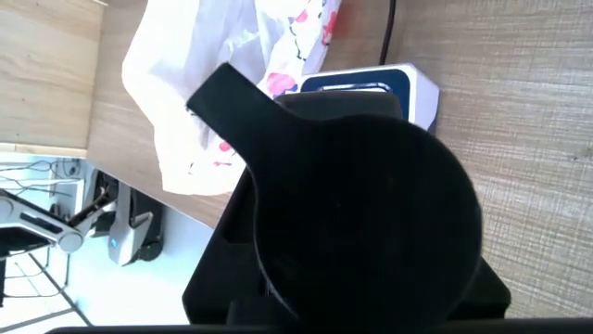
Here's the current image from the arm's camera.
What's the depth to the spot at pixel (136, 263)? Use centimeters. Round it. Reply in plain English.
The distance between the lens and the spot at pixel (136, 263) is 190 centimeters.

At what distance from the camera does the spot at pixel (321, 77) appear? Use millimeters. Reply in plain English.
Measured from the camera, the spot at pixel (321, 77) is 228 millimeters away.

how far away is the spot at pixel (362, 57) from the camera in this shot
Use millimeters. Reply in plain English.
The z-distance from the camera to the spot at pixel (362, 57) is 278 millimeters.

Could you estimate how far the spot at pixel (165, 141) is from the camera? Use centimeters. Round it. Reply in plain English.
Seen from the camera, the spot at pixel (165, 141) lies at a depth of 33 centimeters.

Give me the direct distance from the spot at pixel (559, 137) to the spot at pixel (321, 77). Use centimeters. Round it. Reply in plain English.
From the spot at pixel (559, 137) to the spot at pixel (321, 77) it is 16 centimeters.

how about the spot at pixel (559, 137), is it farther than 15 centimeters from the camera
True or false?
True

